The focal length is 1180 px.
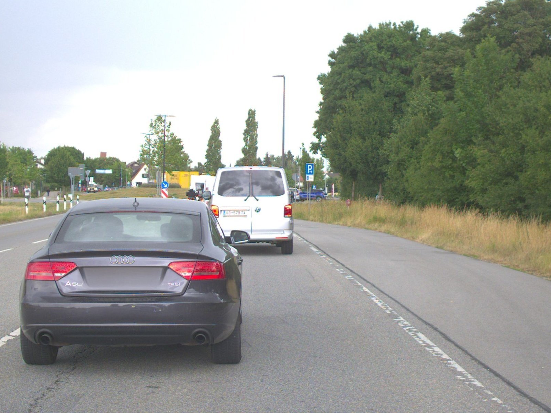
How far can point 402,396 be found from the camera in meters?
8.57

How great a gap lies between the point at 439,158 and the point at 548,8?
81.3 feet

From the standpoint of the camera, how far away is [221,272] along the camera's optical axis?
29.7ft

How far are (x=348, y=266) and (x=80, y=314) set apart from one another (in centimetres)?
1395

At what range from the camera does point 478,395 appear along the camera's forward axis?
28.4ft

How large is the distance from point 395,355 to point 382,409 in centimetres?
266

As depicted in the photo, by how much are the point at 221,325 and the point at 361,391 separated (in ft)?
3.78

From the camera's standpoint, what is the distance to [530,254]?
1042 inches

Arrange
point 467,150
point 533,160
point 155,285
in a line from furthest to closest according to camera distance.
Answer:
1. point 467,150
2. point 533,160
3. point 155,285

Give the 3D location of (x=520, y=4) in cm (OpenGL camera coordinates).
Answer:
(1410, 1156, -6804)

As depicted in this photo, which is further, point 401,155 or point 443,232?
point 401,155

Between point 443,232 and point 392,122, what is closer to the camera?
point 443,232

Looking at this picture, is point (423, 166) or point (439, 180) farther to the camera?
point (423, 166)

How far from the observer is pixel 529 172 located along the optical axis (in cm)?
4386

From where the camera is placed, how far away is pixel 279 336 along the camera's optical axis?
11.9 m

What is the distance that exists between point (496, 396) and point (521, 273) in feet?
46.9

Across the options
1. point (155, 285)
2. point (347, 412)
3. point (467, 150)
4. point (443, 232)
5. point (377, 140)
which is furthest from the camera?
point (377, 140)

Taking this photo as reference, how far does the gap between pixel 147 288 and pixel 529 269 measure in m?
16.6

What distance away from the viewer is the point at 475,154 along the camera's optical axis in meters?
47.2

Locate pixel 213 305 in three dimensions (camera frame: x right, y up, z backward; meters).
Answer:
(-0.47, -0.74, -8.94)

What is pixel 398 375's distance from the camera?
9.48 meters

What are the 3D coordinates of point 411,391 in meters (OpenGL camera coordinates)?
(1.01, -1.36, -8.74)

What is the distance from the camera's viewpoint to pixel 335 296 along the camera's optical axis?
16286mm
